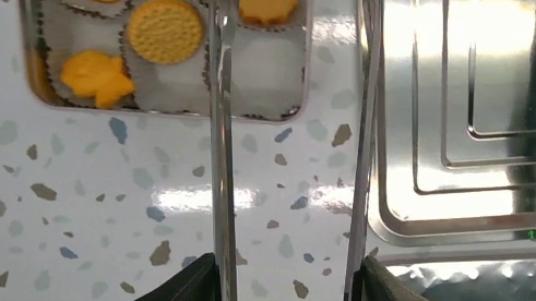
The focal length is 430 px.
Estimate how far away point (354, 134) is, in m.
0.337
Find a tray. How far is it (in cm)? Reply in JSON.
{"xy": [63, 24], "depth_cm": 29.5}
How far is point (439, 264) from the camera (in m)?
0.368
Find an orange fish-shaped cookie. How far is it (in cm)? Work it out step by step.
Location: (93, 74)
Opposite edges: (75, 94), (121, 60)
Size in the image = √((121 − 75)² + (94 − 60)²) = 57 px
True size ≈ 4.0 cm
Depth = focal length × true size ÷ size in the image = 430 × 4.0 ÷ 57 = 30.2 cm
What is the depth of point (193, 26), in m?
0.289
